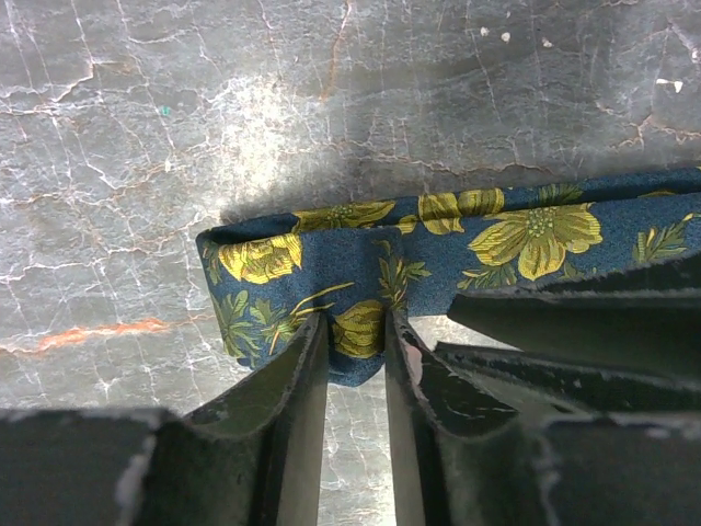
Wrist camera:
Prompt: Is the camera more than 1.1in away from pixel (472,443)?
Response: yep

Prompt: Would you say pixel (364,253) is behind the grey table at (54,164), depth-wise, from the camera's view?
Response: nope

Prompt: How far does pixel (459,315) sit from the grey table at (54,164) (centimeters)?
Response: Just about 15cm.

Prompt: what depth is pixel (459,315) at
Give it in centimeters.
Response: The camera is 13cm from pixel (459,315).

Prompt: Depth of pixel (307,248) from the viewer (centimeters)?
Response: Around 14cm.

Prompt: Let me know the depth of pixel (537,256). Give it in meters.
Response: Looks like 0.16m.

